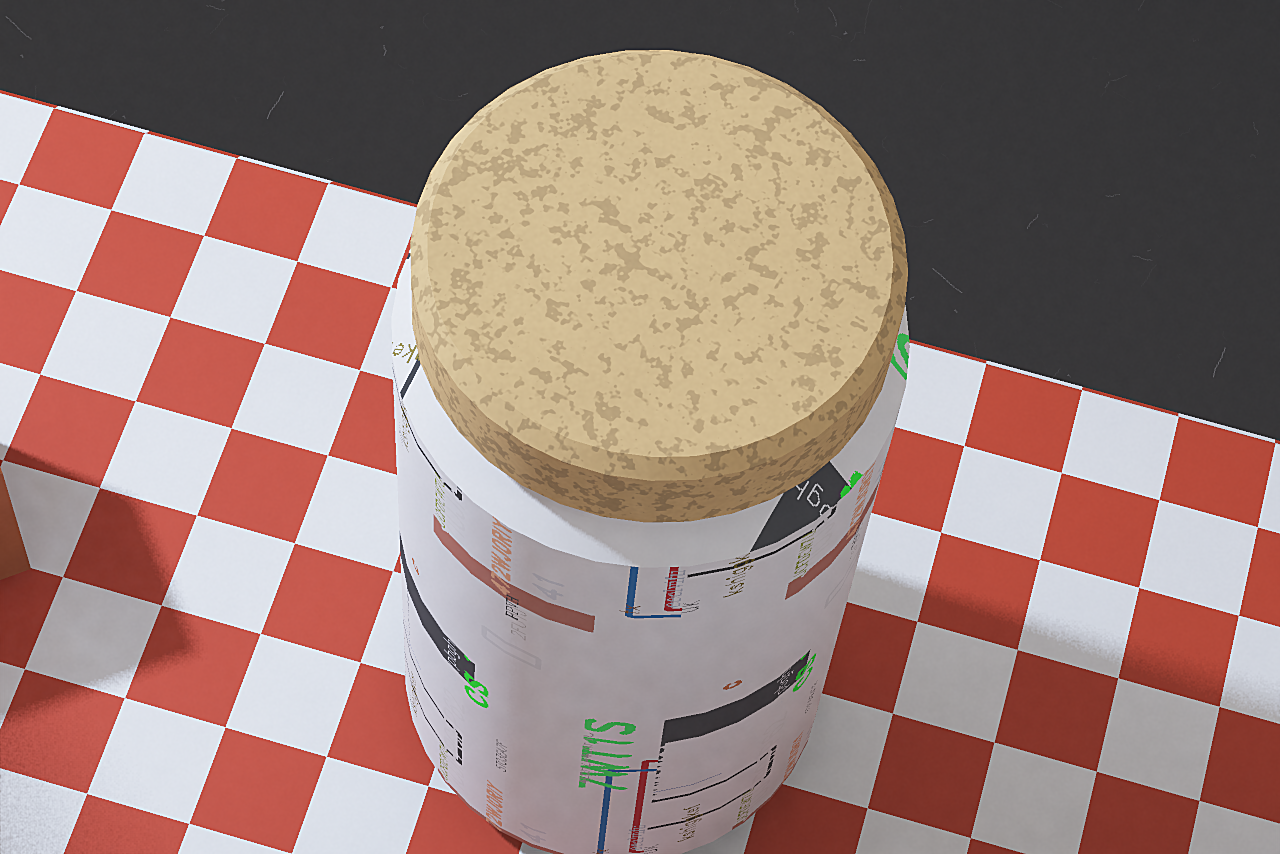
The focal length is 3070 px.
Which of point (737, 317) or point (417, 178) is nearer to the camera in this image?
point (737, 317)

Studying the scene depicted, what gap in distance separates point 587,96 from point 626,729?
0.293 ft

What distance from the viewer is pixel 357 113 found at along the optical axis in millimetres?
1564

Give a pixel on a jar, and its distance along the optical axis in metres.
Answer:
(638, 442), 0.347 metres

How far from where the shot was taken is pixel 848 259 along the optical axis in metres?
0.360

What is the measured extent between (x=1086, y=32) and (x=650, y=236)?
128.5 centimetres

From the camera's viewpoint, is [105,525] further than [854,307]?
Yes

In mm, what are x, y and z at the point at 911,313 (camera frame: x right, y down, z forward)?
(135, -56, 1527)

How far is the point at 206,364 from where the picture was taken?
0.497 meters

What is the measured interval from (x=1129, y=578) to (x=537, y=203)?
16.4cm

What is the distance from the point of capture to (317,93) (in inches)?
61.72

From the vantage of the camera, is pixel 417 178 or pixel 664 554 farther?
pixel 417 178

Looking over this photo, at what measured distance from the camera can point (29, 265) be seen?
1.653 feet

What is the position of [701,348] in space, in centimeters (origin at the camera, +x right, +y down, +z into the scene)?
(0.7, -0.9, 35.3)

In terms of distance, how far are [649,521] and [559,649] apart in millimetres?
38

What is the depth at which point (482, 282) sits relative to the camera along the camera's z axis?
1.167 feet

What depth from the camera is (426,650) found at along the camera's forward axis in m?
0.425

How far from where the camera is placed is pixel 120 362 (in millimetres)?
496
